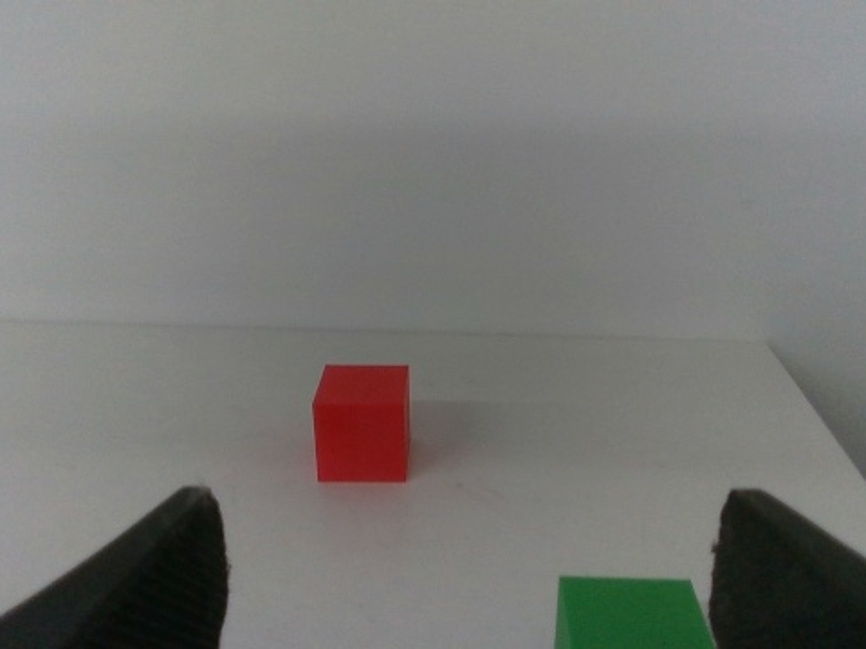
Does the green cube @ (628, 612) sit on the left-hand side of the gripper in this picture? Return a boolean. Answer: False
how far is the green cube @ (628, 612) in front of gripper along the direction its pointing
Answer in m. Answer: 0.131 metres.
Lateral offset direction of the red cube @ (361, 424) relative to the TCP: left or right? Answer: Left.
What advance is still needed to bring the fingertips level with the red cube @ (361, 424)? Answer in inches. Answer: 11.5 inches.
